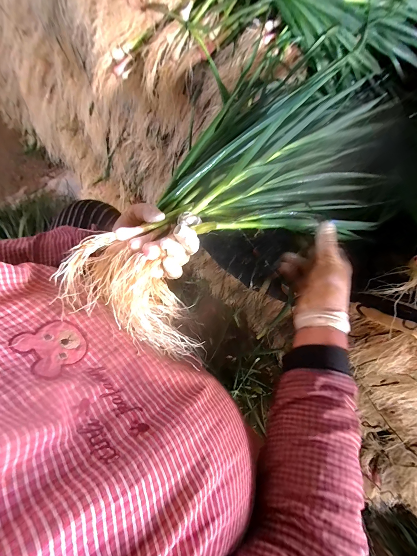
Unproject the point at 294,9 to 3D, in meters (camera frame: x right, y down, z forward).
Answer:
(0.134, -0.416, 0.409)

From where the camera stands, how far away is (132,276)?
26.8 centimetres

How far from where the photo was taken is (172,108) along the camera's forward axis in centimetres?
57.1

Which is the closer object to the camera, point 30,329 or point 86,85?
point 30,329

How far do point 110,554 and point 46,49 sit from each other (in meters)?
1.131

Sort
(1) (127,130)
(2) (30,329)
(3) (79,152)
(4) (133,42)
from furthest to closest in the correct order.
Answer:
(3) (79,152), (1) (127,130), (4) (133,42), (2) (30,329)

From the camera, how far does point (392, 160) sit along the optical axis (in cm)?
60.5

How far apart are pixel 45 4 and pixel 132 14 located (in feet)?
1.109

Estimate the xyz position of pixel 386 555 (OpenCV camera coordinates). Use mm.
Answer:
(430, 671, 637)

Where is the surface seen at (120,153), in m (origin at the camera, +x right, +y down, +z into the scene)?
(-0.246, -0.347, 0.737)

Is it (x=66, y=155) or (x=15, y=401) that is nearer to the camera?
(x=15, y=401)

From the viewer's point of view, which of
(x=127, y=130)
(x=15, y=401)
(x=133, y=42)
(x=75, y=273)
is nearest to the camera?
(x=15, y=401)

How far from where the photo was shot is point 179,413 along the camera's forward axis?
22.3cm

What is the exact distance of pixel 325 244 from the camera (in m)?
0.329

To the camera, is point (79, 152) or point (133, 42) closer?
point (133, 42)

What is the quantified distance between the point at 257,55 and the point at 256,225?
1.000 feet

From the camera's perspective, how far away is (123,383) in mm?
232

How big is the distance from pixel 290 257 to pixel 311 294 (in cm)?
7.5

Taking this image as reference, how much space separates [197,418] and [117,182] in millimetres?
797

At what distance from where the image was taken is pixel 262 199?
0.367 metres

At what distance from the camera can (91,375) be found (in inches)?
8.85

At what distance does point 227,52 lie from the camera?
1.508 ft

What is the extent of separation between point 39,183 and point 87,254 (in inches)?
42.83
